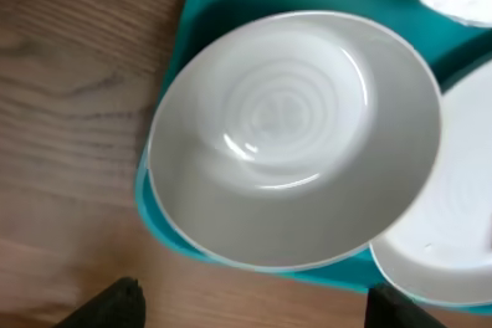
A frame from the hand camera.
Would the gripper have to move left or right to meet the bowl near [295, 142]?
right
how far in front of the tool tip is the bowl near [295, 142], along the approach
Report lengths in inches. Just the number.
5
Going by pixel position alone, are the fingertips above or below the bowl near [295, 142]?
below
